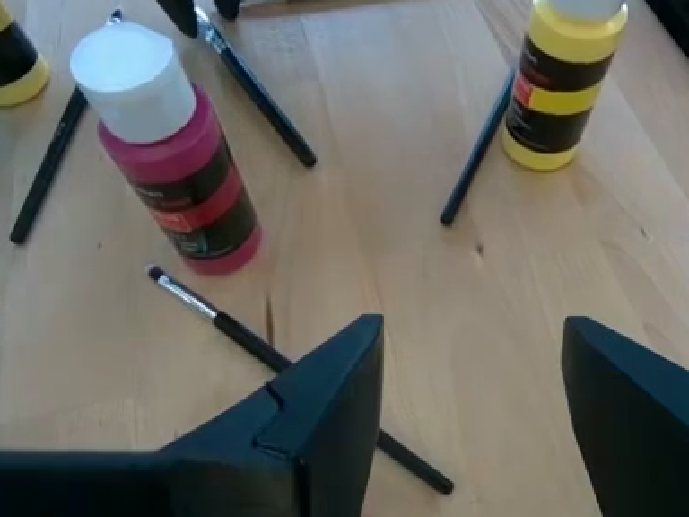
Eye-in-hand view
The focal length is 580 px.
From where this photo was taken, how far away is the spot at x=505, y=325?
217 millimetres
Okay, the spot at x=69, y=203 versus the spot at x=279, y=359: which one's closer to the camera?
The spot at x=279, y=359
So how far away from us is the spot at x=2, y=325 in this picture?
238 millimetres
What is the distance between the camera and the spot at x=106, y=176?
269 millimetres
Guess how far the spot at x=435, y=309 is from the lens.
223 millimetres
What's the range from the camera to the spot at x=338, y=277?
234 millimetres
